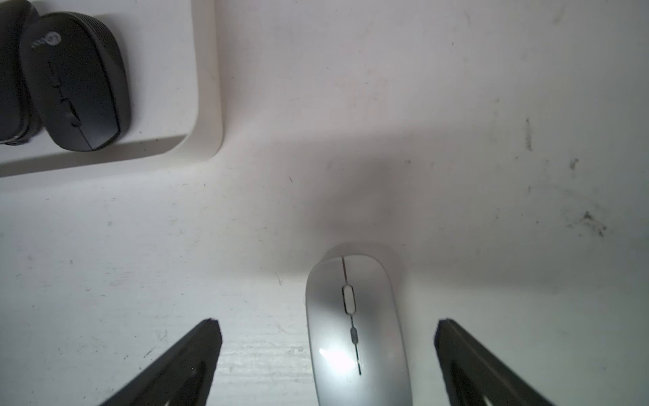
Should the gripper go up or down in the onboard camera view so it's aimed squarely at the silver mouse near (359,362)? down
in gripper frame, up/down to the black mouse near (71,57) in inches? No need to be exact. 4 up
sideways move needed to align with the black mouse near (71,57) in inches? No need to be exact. 7 to the left
